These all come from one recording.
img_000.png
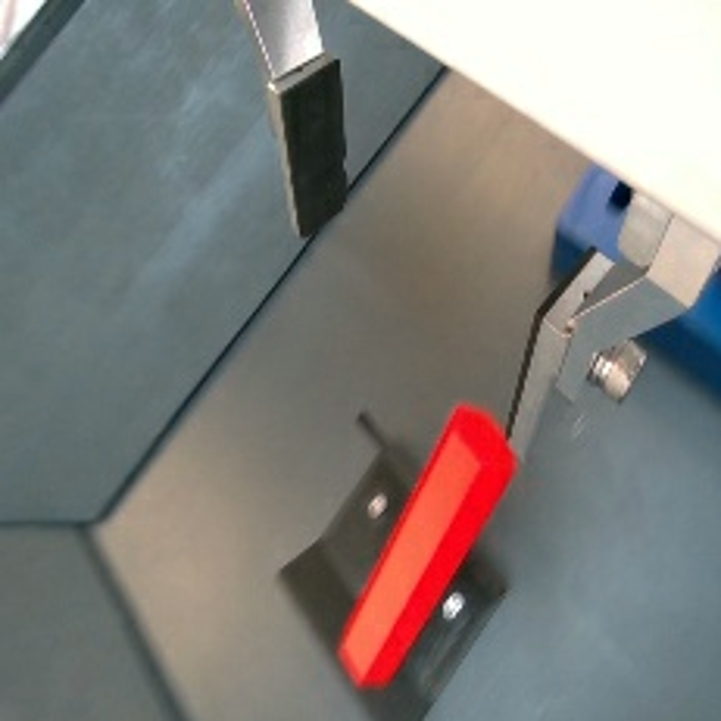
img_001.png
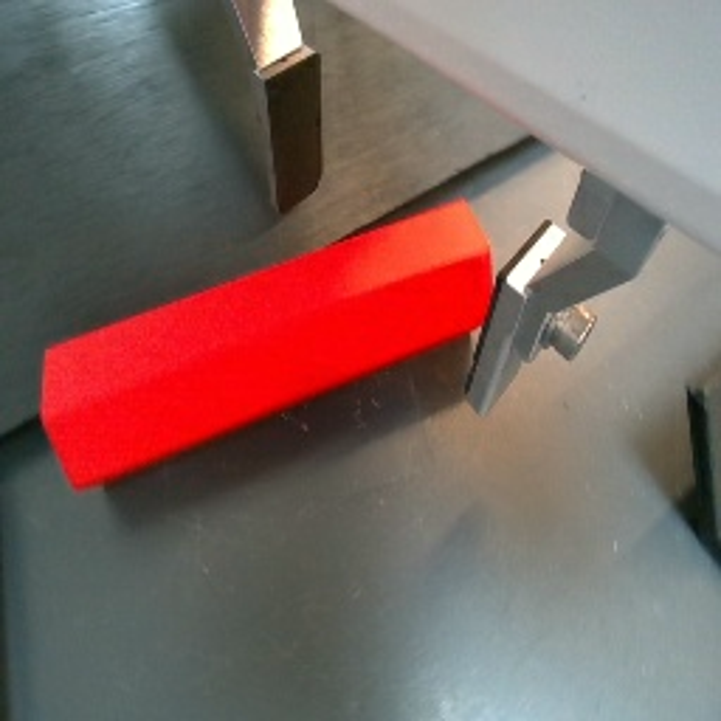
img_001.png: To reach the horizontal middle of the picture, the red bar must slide right.
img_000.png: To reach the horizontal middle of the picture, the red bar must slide left.
